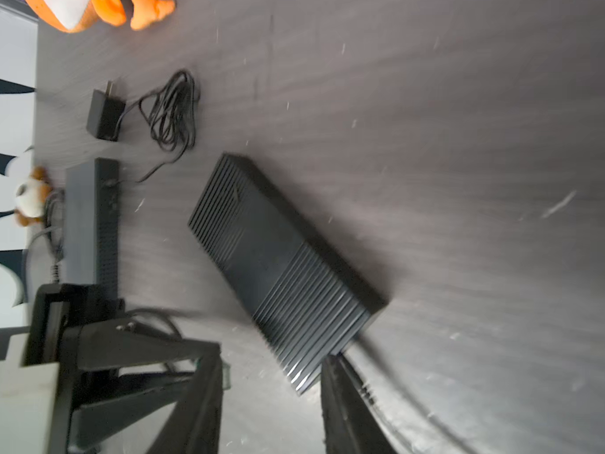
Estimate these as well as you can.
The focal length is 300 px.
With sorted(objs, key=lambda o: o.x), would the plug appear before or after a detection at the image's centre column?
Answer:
Before.
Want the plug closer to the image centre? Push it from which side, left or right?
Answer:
Left.
